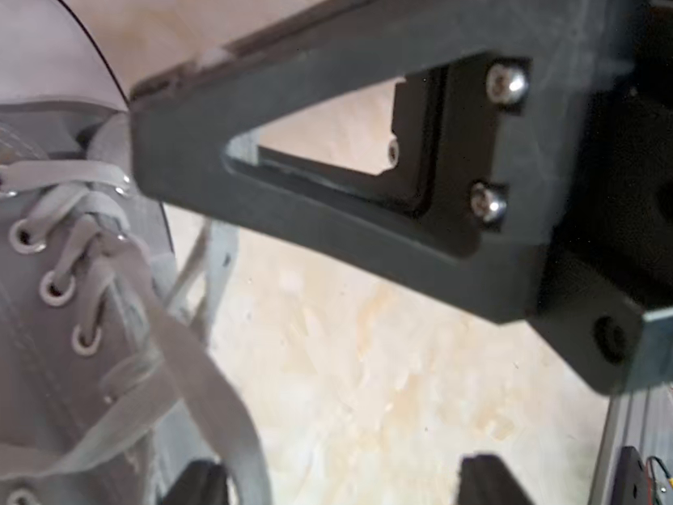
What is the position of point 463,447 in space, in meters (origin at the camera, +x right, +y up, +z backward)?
(0.079, -0.111, -0.355)

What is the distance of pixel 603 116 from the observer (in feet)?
0.314

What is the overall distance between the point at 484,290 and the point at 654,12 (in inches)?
2.17

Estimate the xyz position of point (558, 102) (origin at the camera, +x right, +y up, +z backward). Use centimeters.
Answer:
(3.8, 2.4, -9.1)

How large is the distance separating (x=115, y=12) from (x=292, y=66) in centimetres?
19.9

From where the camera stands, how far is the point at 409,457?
1.033 feet

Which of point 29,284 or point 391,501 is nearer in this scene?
point 29,284

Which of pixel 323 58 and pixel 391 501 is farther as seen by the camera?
pixel 391 501

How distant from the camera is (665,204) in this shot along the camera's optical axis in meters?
0.091

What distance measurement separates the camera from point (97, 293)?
151 mm

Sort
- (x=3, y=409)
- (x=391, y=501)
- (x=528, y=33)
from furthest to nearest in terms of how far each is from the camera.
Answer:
(x=391, y=501) → (x=3, y=409) → (x=528, y=33)

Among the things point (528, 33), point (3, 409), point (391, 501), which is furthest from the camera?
point (391, 501)

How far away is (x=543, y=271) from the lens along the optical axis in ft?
0.352

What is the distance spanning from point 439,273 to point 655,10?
0.188ft

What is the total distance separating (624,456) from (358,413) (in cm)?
34.7

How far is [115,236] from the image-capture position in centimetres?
16.0

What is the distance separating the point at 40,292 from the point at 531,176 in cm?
12.8

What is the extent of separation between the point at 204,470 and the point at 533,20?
0.086 metres

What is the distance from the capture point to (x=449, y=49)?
8.6 centimetres

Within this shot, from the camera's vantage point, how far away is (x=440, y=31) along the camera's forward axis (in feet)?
0.277

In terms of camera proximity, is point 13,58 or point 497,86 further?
point 13,58

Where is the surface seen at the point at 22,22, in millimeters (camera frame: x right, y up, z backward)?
(-102, 70, -170)

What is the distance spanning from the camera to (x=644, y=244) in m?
0.094
